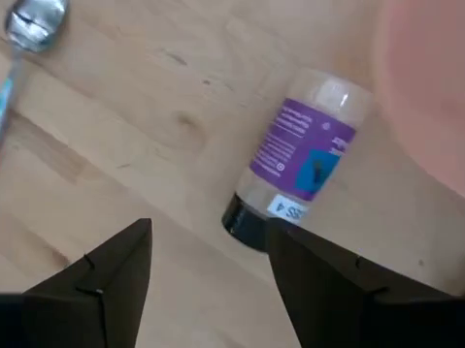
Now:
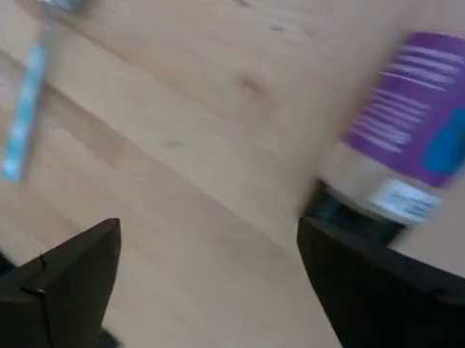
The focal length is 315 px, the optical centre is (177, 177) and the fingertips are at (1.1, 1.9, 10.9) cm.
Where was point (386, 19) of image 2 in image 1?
[276, 85]
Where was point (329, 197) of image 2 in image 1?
[241, 206]
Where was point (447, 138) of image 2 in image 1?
[306, 168]
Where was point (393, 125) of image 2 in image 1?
[276, 158]
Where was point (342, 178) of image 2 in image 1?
[249, 193]
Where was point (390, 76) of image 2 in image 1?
[276, 125]
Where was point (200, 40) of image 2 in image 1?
[147, 84]
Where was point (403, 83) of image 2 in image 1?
[282, 131]
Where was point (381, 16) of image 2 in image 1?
[273, 83]
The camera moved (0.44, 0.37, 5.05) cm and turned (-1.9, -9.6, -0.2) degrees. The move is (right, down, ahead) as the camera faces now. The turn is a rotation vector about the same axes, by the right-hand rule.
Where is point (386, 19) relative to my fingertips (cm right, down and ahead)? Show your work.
Same point in image 1: (276, 85)
Lens distortion: small
With the camera's turn undone = (276, 85) rotated by (1.9, 9.6, 0.2) degrees = (340, 67)
Shift in y = 67 − 19 = 48 px
Pixels from centre = 67 − 177 = -110 px
Depth = (focal length × move down − pixels from centre × move ahead) / shift = (315 × 0.37 − (-110) × 5.05) / 48 = (116.55 − (-555.5)) / 48 = 672.05 / 48 = 14.0 cm
Right of the camera = (x − centre x) × depth / focal length = (386 − 177) × 14.0 / 315 = 9.3 cm
Down from the camera = (y − centre y) × depth / focal length = (19 − 177) × 14.0 / 315 = -7.0 cm
From the fingertips = (right, down, depth) − fingertips = (9.3, -7.0, 14.0) − (1.1, 1.9, 10.9) = (8.2, -8.9, 3.1) cm
Between the fingers? no
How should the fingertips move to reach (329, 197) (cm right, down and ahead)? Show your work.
Same point in image 1: (241, 206)
Lens distortion: small
With the camera's turn undone = (241, 206) rotated by (1.9, 9.6, 0.2) degrees = (298, 197)
Shift in x = 298 − 329 = -31 px
Pixels from centre = 298 − 177 = 121 px
Depth = (focal length × move right − pixels from centre × move ahead) / shift = (315 × 0.44 − 121 × 5.05) / (-31) = (138.6 − 611.05) / (-31) = -472.45 / (-31) = 15.2 cm
Right of the camera = (x − centre x) × depth / focal length = (329 − 177) × 15.2 / 315 = 7.3 cm
Down from the camera = (y − centre y) × depth / focal length = (197 − 177) × 15.2 / 315 = 1.0 cm
From the fingertips = (right, down, depth) − fingertips = (7.3, 1.0, 15.2) − (1.1, 1.9, 10.9) = (6.2, -0.9, 4.3) cm
Between the fingers? no
